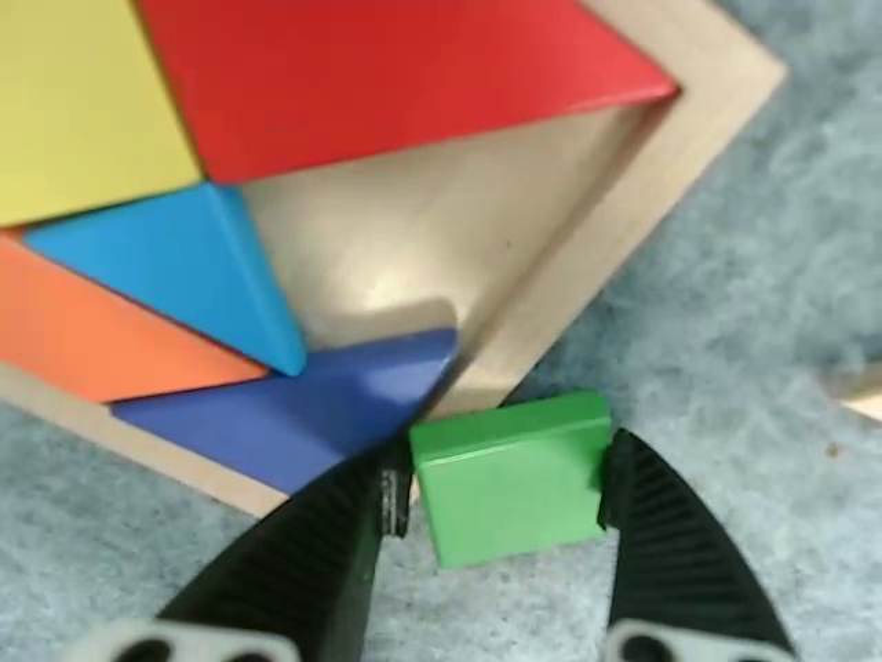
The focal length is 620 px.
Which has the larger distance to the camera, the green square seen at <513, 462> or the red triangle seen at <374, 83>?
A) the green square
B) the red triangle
A

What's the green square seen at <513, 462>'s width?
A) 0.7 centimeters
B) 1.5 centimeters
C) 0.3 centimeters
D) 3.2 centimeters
D

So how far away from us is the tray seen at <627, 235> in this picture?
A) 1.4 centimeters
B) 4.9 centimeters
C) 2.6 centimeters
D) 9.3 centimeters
D

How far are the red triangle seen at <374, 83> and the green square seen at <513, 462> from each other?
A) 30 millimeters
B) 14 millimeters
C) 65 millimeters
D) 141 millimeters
C

